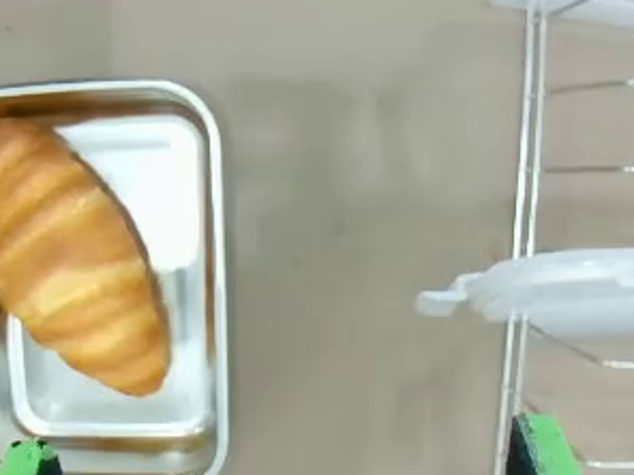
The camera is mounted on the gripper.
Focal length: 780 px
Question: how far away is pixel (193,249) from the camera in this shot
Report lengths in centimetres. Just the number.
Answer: 37.7

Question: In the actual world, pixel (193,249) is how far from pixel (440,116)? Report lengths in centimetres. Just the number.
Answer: 13.7

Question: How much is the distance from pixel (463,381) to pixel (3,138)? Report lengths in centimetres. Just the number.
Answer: 25.7

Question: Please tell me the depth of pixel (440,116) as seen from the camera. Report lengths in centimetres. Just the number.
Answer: 37.8

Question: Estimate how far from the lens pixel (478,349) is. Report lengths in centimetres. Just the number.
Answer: 39.0

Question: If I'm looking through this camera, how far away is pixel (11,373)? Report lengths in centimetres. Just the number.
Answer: 37.8

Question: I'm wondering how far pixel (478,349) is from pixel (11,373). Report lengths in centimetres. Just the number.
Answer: 24.0

